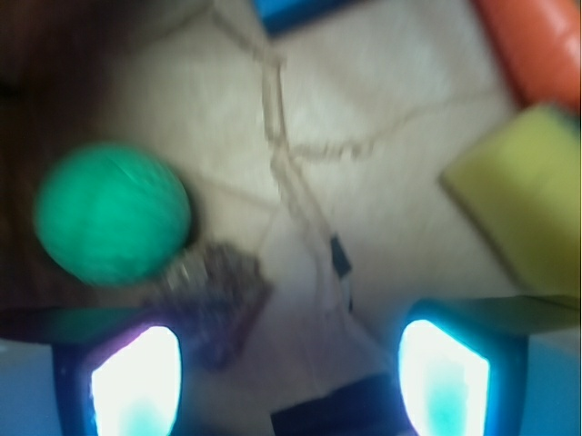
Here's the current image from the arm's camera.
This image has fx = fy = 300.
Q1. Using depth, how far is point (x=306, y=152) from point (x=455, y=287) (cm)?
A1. 6.8 centimetres

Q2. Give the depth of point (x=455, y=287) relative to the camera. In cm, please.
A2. 9.9 centimetres

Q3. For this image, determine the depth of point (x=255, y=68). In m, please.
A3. 0.101 metres

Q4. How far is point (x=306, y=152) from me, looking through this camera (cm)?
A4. 10.2 centimetres

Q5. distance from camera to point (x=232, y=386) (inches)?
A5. 4.2 inches

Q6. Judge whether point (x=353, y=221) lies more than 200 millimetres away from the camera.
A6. nope

